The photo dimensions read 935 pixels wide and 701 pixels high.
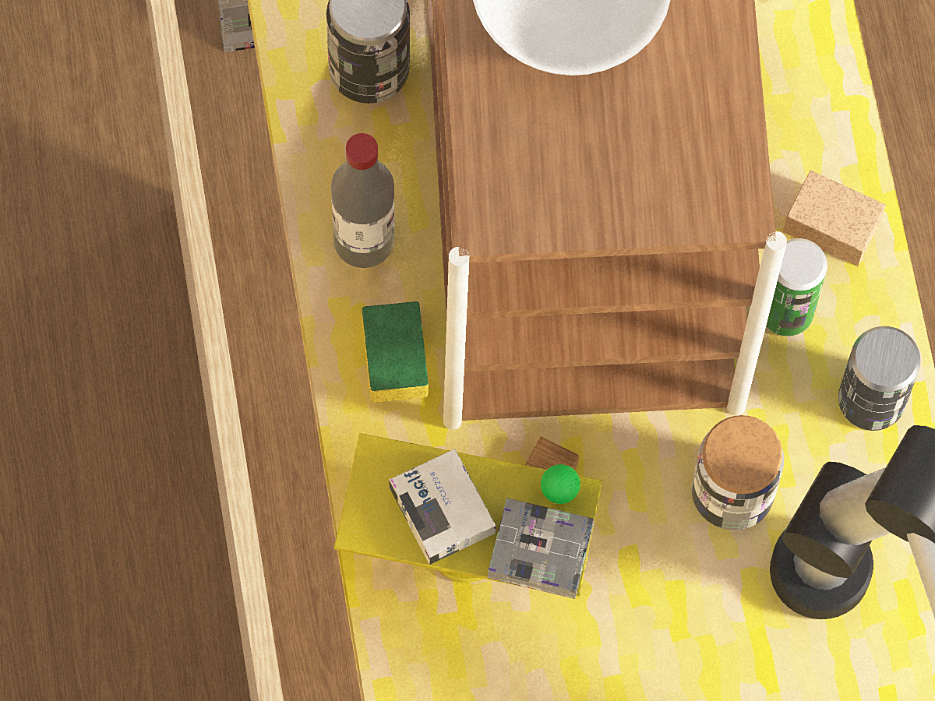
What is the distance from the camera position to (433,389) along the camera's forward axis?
12.639ft

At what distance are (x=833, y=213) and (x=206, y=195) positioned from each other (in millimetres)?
1212

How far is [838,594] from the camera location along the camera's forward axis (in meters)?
3.752

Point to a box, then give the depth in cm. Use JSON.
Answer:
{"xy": [541, 548], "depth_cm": 367.6}

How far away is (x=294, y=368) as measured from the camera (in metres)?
4.805

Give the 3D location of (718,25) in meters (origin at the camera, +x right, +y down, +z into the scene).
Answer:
(0.221, -0.287, 3.508)

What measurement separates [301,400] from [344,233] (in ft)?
3.234

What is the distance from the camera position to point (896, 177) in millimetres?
4904

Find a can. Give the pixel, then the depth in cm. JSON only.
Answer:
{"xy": [797, 287], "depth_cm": 375.3}

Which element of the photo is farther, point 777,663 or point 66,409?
point 66,409

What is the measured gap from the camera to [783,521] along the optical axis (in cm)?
381.2

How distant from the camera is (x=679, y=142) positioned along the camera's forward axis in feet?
11.383

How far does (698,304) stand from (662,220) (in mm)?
155

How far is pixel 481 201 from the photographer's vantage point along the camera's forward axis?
344.7 centimetres

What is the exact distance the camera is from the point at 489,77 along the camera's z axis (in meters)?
3.488

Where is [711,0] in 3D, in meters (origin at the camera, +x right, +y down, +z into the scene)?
(0.216, -0.310, 3.516)

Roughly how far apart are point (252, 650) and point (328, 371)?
62.9 cm

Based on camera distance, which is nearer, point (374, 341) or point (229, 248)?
point (374, 341)

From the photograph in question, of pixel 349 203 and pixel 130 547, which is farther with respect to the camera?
pixel 130 547
